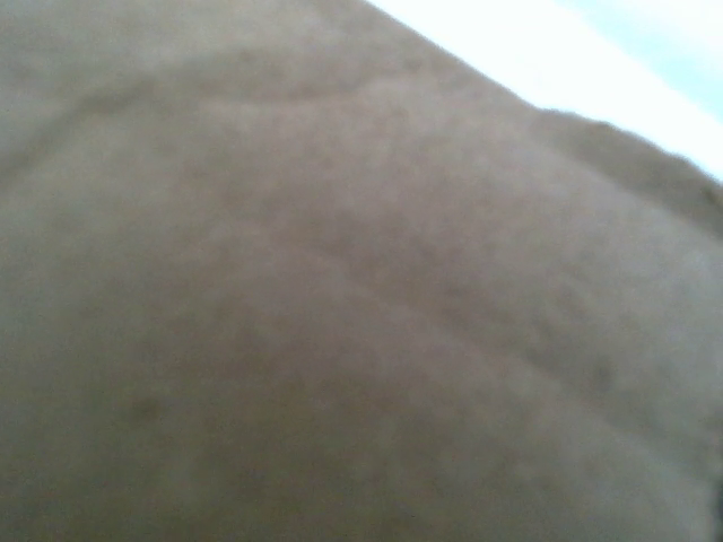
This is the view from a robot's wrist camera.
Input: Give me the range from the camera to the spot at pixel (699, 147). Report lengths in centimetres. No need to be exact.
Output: That's 33 cm.
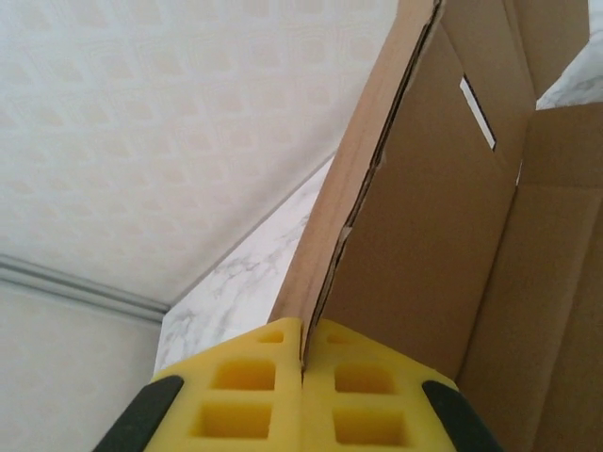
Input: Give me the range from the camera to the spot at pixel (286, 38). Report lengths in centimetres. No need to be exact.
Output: That's 35 cm.
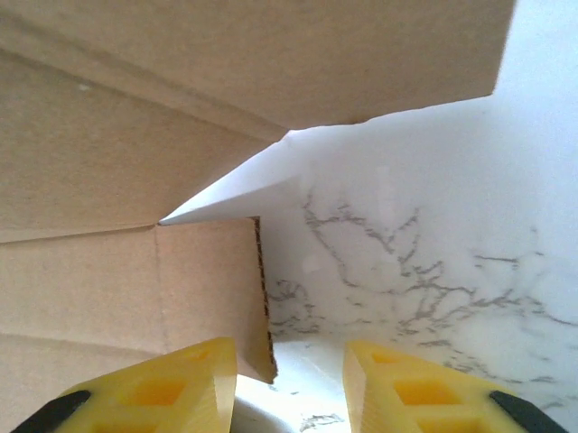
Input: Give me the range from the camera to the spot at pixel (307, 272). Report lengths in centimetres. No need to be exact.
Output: That's 10 cm.
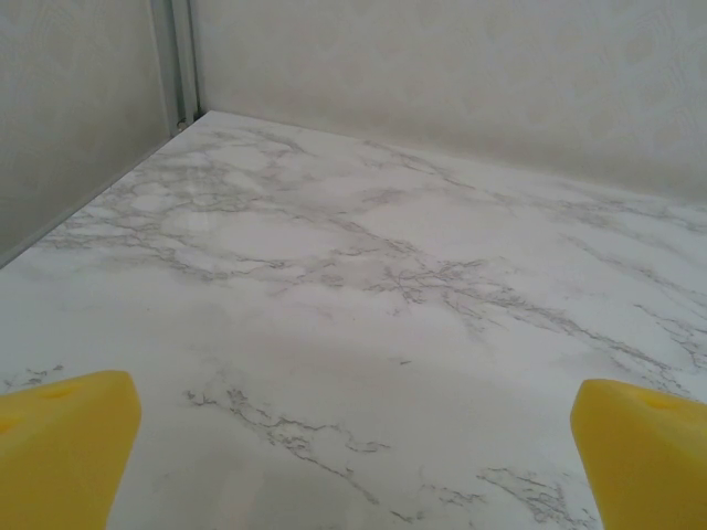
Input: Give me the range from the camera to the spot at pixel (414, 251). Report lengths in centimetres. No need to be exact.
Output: That's 31 cm.
